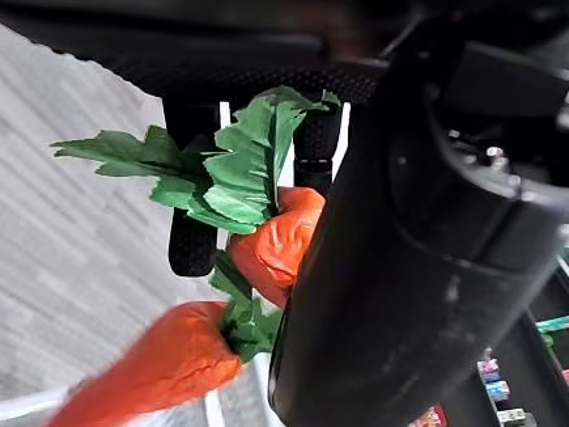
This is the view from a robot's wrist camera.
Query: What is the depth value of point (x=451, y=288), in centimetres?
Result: 6.1
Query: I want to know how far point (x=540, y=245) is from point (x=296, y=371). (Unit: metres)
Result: 0.054
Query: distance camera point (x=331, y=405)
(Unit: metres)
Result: 0.086
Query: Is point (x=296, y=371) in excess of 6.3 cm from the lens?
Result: Yes
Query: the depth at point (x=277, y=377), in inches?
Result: 3.7
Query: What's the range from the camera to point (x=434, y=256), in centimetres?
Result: 5.8
